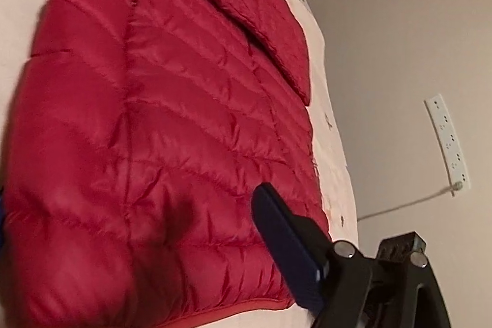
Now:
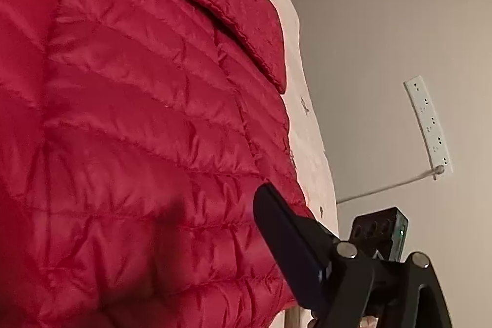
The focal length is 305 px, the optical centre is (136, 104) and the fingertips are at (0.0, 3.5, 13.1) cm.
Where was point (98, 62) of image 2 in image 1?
[163, 58]
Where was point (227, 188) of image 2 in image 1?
[262, 169]
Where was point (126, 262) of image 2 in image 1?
[188, 208]
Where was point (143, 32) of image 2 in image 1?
[194, 39]
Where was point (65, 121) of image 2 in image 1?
[141, 98]
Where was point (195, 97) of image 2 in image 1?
[235, 95]
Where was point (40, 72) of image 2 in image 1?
[122, 62]
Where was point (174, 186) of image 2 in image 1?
[222, 158]
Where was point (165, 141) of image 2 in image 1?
[214, 124]
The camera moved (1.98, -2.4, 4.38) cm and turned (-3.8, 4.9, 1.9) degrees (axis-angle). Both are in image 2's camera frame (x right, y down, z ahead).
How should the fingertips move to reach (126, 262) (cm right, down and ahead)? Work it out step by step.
Match in image 1: (188, 208)
Lens distortion: too large to triangulate
Depth ≈ 10.4 cm
Right of the camera ≈ -0.4 cm
Down from the camera ≈ 6.0 cm
From the fingertips = (right, down, depth) - fingertips = (-0.4, 6.0, 10.4) - (0.0, 3.5, 13.1) = (-0.4, 2.5, -2.7) cm
Would the fingertips close on that exact spot? maybe
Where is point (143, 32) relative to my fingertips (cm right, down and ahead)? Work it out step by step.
Match in image 1: (194, 39)
Lens distortion: too large to triangulate
Depth ≈ 18.2 cm
Right of the camera = (x - centre x) · depth / focal length = (143 - 136) · 18.2 / 305 = 0.4 cm
Down from the camera = (y - centre y) · depth / focal length = (32 - 104) · 18.2 / 305 = -4.3 cm
From the fingertips = (right, down, depth) - fingertips = (0.4, -4.3, 18.2) - (0.0, 3.5, 13.1) = (0.4, -7.8, 5.1) cm
Would the fingertips close on that exact spot? no
